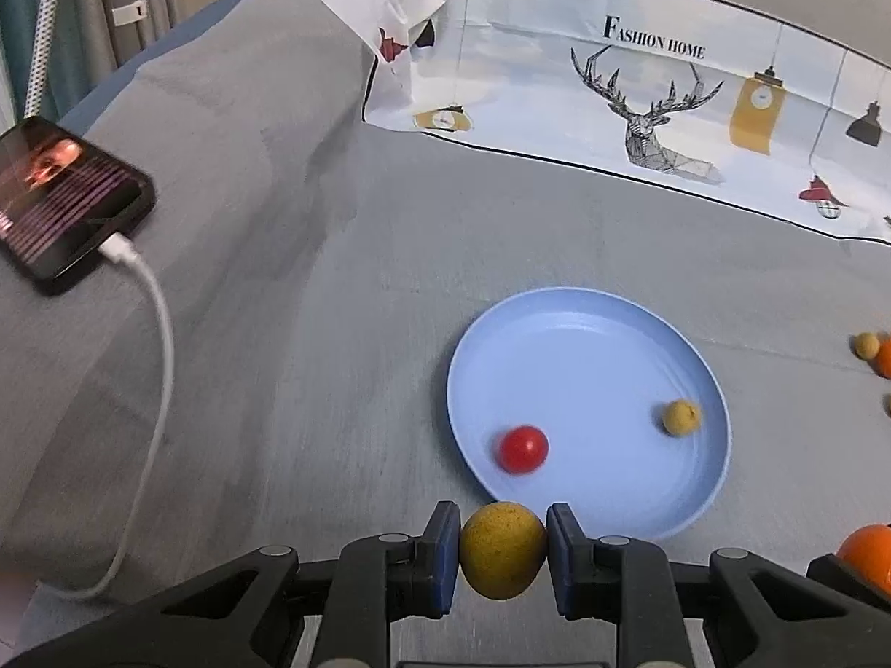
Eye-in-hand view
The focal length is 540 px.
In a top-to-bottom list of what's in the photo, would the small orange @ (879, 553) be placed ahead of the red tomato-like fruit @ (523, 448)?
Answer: no
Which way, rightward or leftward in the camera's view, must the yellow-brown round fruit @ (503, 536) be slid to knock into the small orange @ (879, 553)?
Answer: rightward
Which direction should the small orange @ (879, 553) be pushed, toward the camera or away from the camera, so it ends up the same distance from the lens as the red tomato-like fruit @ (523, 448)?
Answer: away from the camera
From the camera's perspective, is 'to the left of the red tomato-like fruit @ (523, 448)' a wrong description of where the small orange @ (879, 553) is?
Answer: yes
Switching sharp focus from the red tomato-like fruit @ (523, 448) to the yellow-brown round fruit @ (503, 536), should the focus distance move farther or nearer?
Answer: nearer
